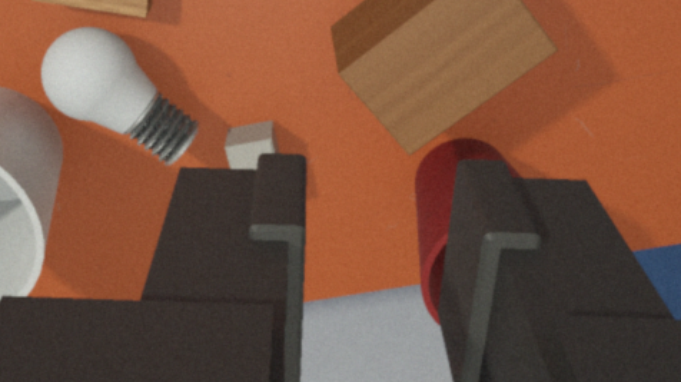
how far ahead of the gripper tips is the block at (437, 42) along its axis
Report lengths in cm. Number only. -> 20.2
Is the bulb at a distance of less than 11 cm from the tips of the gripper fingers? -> no
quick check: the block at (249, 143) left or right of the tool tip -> left
